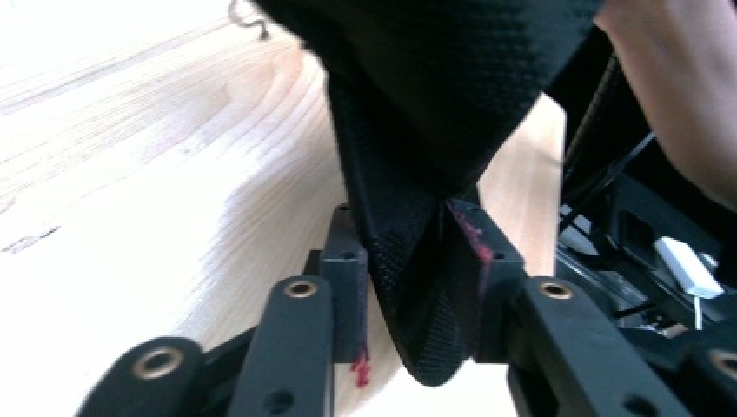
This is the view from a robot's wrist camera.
<question>Under 10cm from the camera, pixel (75, 122)?</question>
<answer>nope</answer>
<question>Under 7cm from the camera, the cloth seen at (418, 287)?</question>
<answer>nope</answer>
<question>Under 40cm from the camera, pixel (172, 320)?</question>
<answer>yep</answer>
<question>Under 10cm from the camera, pixel (233, 195)?</question>
<answer>nope</answer>
